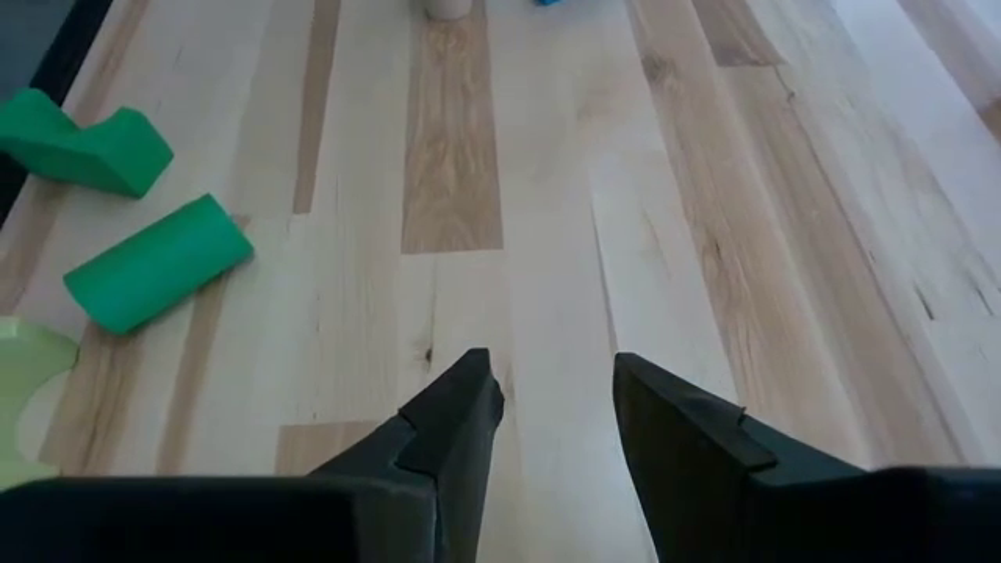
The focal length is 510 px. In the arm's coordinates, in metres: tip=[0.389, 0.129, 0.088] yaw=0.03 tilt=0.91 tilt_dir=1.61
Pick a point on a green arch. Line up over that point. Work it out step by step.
Green arch: at (86, 144)
Going straight down, the gripper lands at: (542, 464)
Gap right in the image ≈ -0.194 m
Gap up in the image ≈ 0.125 m
Image right, in the arm's axes = (cos(yaw), sin(yaw)) = (cos(0.03), sin(0.03)) = (1.000, 0.030)
Image up, in the arm's axes = (-sin(yaw), cos(yaw)) = (-0.030, 1.000)
Move = gap right × image right + gap up × image up = -0.194 × (1.000, 0.030) + 0.125 × (-0.030, 1.000) = (-0.198, 0.119) m
Goal = tip + move = (0.389, 0.129) + (-0.198, 0.119) = (0.191, 0.248) m
Distance to move = √((-0.198)² + 0.119²) = 0.231 m
Lined up already (within 0.02 m)? 0.231 ≥ 0.02, so no
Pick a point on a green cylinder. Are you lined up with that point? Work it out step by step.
Green cylinder: at (157, 261)
Going straight down, the gripper lands at: (542, 464)
Gap right in the image ≈ -0.149 m
Gap up in the image ≈ 0.070 m
Image right, in the arm's axes = (cos(yaw), sin(yaw)) = (cos(0.03), sin(0.03)) = (1.000, 0.030)
Image up, in the arm's axes = (-sin(yaw), cos(yaw)) = (-0.030, 1.000)
Move = gap right × image right + gap up × image up = -0.149 × (1.000, 0.030) + 0.070 × (-0.030, 1.000) = (-0.151, 0.066) m
Goal = tip + move = (0.389, 0.129) + (-0.151, 0.066) = (0.238, 0.195) m
Distance to move = √((-0.151)² + 0.066²) = 0.165 m
Lined up (within 0.02 m)? 0.165 ≥ 0.02, so no
